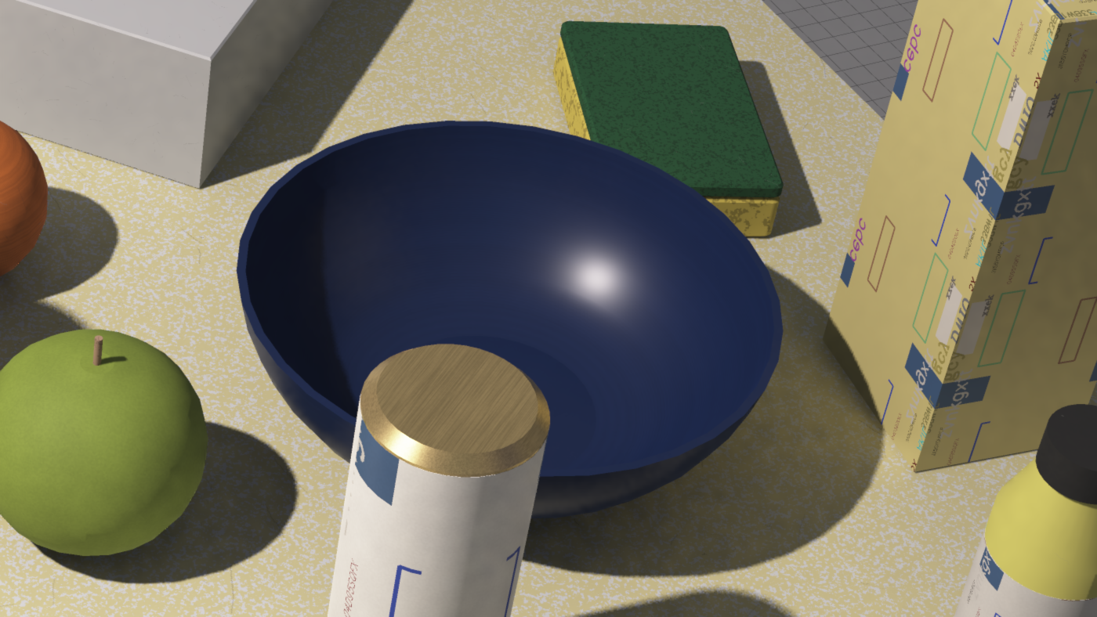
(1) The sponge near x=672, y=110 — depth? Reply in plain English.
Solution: Close to 1.096 m.
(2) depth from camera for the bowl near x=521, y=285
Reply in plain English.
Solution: 1.022 m or so.
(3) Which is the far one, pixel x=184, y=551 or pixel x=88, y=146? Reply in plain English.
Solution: Pixel x=88, y=146 is farther.
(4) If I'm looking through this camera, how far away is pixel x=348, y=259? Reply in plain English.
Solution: Looks like 1.000 m.
